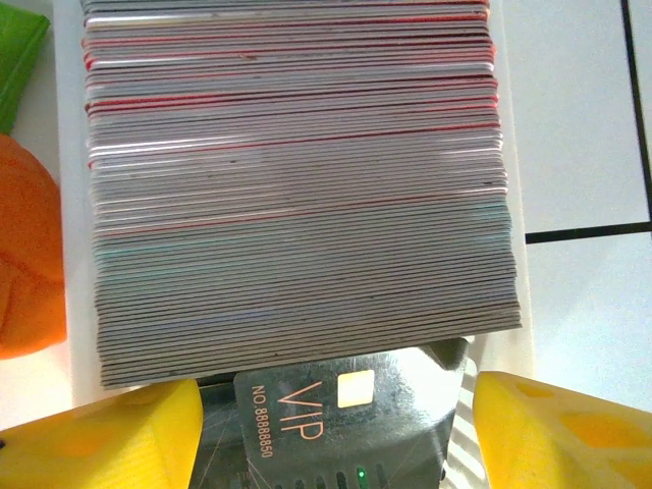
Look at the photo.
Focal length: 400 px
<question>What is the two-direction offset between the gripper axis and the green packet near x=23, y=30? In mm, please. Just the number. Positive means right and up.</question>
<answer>[-91, 77]</answer>
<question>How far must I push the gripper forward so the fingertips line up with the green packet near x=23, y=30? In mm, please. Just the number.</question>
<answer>66</answer>
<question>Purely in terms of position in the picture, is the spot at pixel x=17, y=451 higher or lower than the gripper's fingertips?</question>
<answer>lower</answer>
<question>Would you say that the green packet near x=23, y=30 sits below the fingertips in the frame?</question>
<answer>no</answer>
